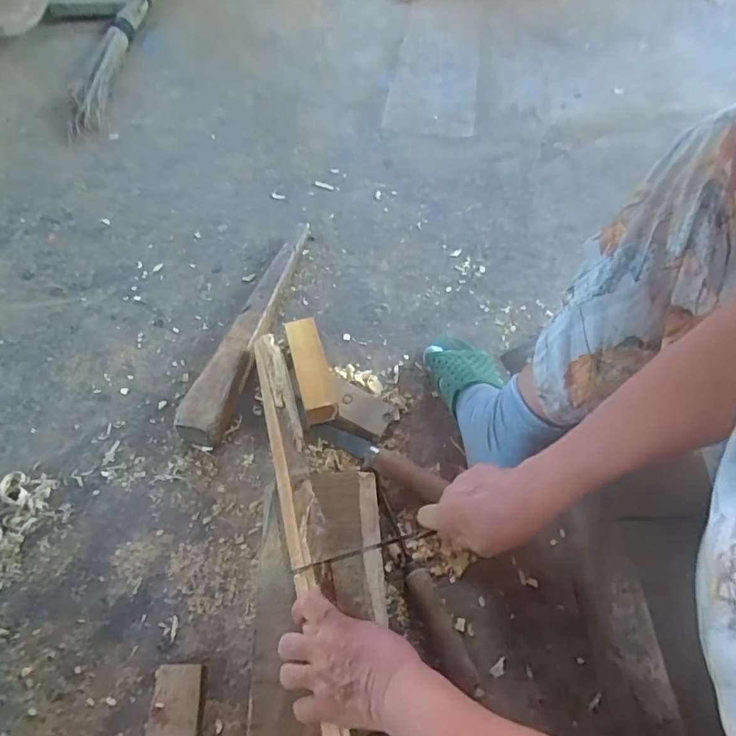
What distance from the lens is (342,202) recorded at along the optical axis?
0.97 metres

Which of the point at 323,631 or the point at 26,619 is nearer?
the point at 323,631

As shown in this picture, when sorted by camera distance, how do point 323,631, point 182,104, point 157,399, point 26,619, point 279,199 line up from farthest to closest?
point 182,104, point 279,199, point 157,399, point 26,619, point 323,631

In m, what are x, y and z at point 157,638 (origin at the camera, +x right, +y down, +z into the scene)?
(-0.222, 0.283, 0.526)

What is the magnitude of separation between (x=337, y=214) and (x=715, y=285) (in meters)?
0.67

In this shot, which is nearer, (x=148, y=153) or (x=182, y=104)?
(x=148, y=153)

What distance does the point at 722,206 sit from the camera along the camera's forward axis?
1.303ft

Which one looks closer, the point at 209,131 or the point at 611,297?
the point at 611,297

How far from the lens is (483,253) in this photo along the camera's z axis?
2.907 ft

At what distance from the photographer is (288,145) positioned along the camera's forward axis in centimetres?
110.9

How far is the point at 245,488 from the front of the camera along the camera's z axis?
62.2 cm

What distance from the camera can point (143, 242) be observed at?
2.941ft

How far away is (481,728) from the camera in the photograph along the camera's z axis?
306mm

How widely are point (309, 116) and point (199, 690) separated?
1.12m

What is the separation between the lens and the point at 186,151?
3.501 feet

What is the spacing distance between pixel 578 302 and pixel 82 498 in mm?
607

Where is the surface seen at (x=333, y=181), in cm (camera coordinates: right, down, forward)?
(-6.9, -37.3, 100.5)

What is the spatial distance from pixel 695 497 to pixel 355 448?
35.7 cm

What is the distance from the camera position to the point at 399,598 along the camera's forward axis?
55.0 centimetres

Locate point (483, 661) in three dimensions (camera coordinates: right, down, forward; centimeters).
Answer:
(11.6, 29.7, 52.0)

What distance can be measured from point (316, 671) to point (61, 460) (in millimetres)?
435

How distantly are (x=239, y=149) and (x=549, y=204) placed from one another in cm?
64.6

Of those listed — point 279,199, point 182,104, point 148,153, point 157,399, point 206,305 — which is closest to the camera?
point 157,399
